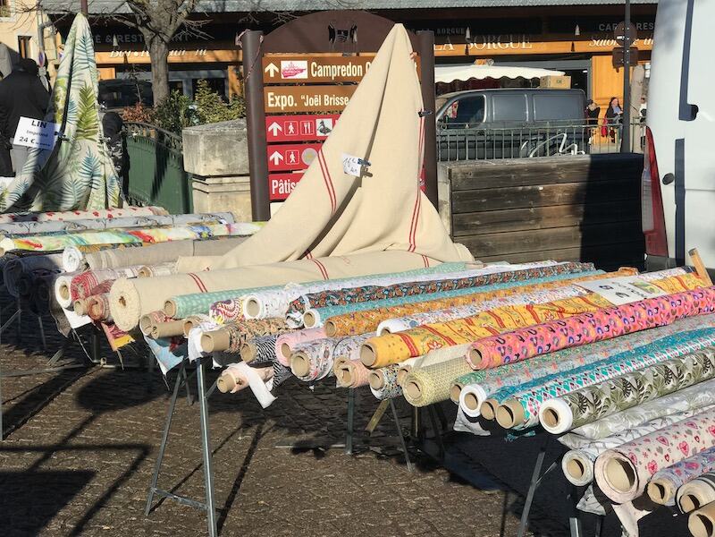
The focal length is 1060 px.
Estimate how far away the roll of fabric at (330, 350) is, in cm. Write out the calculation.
Endpoints: (289, 365), (372, 334)
Physical span: about 30.0 cm
Apparent span = sqrt((372 - 289)^2 + (365 - 334)^2) = 89 px
Depth = focal length * physical span / apparent span = 1060 * 30.0 / 89 = 357.3 cm
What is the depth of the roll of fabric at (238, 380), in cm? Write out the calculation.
Endpoints: (216, 379), (270, 379)
Physical span: about 20.0 cm
Apparent span = 270 - 216 = 54 px
Depth = focal length * physical span / apparent span = 1060 * 20.0 / 54 = 392.6 cm
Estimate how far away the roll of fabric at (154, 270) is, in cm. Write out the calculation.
Endpoints: (137, 272), (175, 267)
Physical span: about 17.7 cm
Apparent span = sqrt((175 - 137)^2 + (272 - 267)^2) = 38 px
Depth = focal length * physical span / apparent span = 1060 * 17.7 / 38 = 493.7 cm
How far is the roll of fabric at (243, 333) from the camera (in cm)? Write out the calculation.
Endpoints: (201, 349), (284, 319)
Physical span: about 32.2 cm
Apparent span = sqrt((284 - 201)^2 + (349 - 319)^2) = 88 px
Depth = focal length * physical span / apparent span = 1060 * 32.2 / 88 = 387.9 cm
